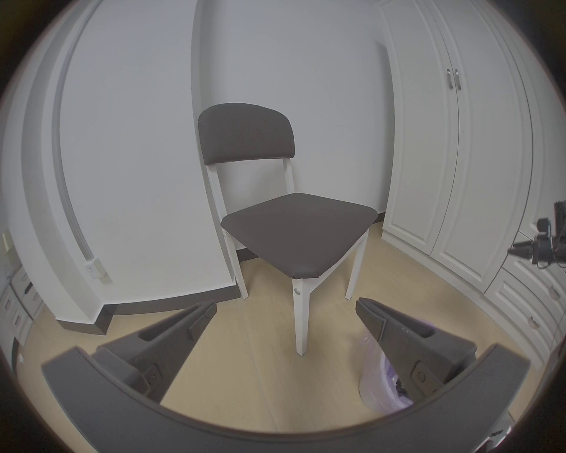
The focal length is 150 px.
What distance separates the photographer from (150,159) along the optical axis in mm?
366

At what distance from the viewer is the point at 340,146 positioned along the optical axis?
0.858 metres

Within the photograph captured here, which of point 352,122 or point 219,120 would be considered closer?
point 219,120

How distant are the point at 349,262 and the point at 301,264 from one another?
2.397ft

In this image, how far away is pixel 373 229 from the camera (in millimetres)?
1189

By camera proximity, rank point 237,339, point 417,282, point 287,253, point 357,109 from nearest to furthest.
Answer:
point 287,253, point 237,339, point 417,282, point 357,109

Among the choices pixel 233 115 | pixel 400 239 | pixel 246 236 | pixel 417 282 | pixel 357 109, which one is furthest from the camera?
pixel 400 239

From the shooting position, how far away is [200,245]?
0.538 metres

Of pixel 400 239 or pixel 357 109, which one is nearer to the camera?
pixel 357 109

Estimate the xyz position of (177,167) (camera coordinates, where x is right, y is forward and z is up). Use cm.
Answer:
(-33.7, 41.0, 19.3)

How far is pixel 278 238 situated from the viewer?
13.09 inches

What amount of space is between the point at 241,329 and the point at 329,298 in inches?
16.23

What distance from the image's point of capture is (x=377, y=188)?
1091 millimetres

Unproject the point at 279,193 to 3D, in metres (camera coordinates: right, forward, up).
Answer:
(-0.020, 0.861, 0.198)

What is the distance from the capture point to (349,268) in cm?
82.3

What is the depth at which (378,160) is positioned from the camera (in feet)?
3.235

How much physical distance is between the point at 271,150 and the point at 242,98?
372 millimetres

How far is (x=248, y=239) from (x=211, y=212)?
253 millimetres

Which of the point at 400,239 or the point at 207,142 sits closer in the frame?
the point at 207,142

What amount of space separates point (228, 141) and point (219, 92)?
1.360ft

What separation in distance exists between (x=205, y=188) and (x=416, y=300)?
1.030 meters

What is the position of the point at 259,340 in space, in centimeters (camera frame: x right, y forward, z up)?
(-8.7, 50.1, -43.3)

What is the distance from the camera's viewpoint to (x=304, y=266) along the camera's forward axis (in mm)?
247
